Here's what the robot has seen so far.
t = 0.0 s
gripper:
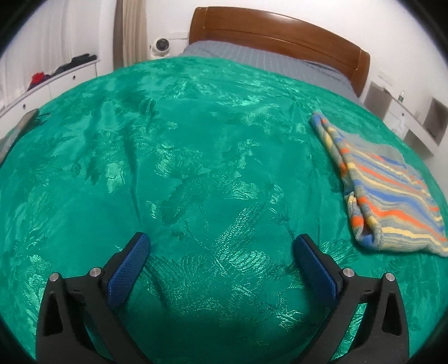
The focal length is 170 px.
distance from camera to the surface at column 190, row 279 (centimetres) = 7.3
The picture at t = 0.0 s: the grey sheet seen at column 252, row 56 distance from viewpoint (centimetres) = 95.9
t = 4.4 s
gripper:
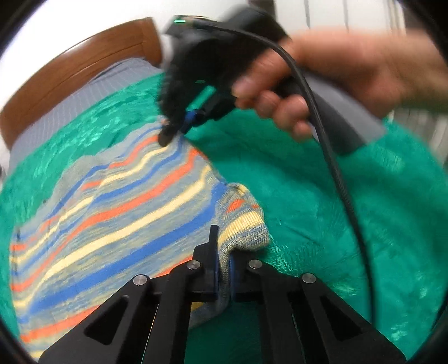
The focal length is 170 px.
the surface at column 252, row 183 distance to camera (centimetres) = 15.3
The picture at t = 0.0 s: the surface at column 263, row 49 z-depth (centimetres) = 110.3
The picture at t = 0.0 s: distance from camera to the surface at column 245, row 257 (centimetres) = 8.3
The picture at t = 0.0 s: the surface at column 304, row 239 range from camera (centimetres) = 8.4
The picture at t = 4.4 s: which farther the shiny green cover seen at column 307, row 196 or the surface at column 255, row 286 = shiny green cover seen at column 307, row 196
